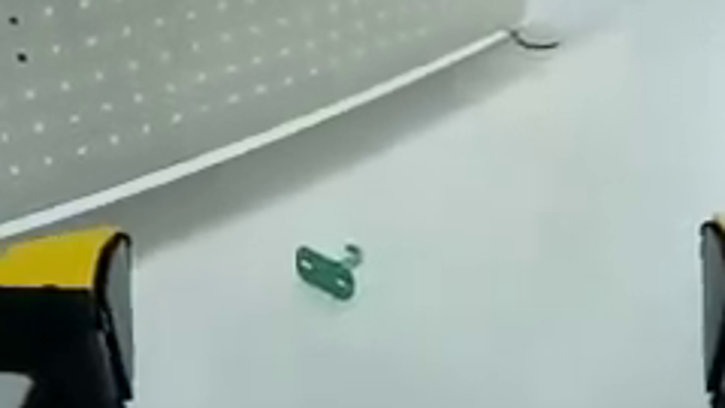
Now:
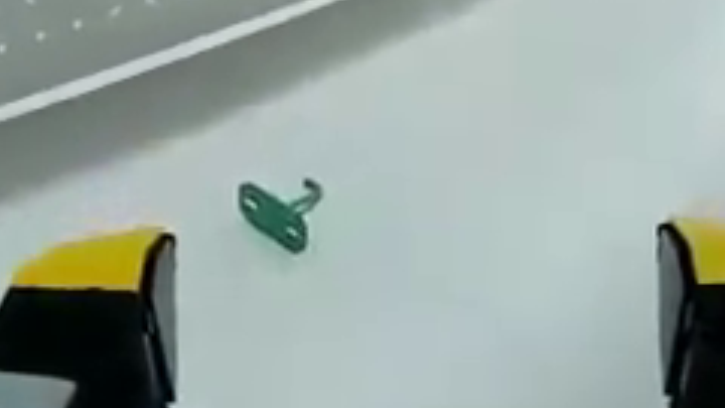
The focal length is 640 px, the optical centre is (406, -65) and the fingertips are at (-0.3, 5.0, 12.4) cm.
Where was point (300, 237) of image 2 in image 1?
[349, 289]
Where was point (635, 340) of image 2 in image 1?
[663, 372]
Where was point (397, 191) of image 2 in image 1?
[427, 253]
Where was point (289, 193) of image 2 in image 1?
[338, 255]
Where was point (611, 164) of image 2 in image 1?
[624, 221]
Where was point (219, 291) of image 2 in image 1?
[277, 341]
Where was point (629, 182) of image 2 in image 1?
[638, 236]
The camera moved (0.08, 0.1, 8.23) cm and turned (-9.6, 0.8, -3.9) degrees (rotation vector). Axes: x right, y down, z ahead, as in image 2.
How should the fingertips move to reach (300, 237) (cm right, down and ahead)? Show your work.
Match in image 1: (349, 289)
Lens distortion: too large to triangulate
Depth ≈ 26.6 cm
Right of the camera ≈ -4.8 cm
Down from the camera ≈ 13.7 cm
Offset = (right, down, depth) - fingertips = (-4.8, 13.7, 26.6) - (-0.3, 5.0, 12.4) = (-4.5, 8.7, 14.2) cm
Between the fingers? no
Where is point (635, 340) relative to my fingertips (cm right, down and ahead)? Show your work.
Match in image 1: (663, 372)
Lens distortion: too large to triangulate
Depth ≈ 22.6 cm
Right of the camera ≈ 10.0 cm
Down from the camera ≈ 17.7 cm
Offset = (right, down, depth) - fingertips = (10.0, 17.7, 22.6) - (-0.3, 5.0, 12.4) = (10.3, 12.7, 10.2) cm
Between the fingers? no
